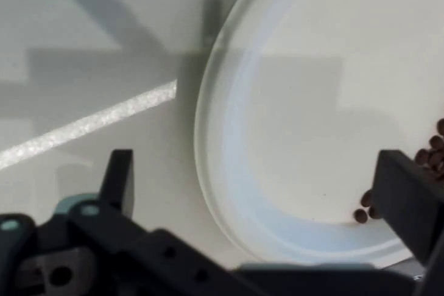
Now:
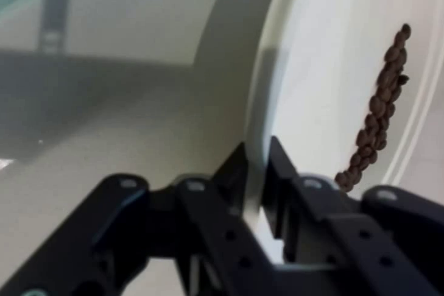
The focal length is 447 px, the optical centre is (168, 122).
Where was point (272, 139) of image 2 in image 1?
moved
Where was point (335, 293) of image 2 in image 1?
on the gripper
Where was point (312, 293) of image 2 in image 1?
on the gripper
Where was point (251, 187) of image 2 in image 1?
on the gripper
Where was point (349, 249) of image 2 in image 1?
on the gripper
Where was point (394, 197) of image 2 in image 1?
on the gripper
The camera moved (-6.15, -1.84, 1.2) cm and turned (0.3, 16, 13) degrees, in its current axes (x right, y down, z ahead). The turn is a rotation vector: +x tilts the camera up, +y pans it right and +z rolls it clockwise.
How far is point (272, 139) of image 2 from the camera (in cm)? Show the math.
In image 1: it moved, so can't triangulate
Depth ≈ 16.1 cm
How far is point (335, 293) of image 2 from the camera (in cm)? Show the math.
In image 1: it moves with the camera, so can't triangulate
Depth ≈ 8.8 cm
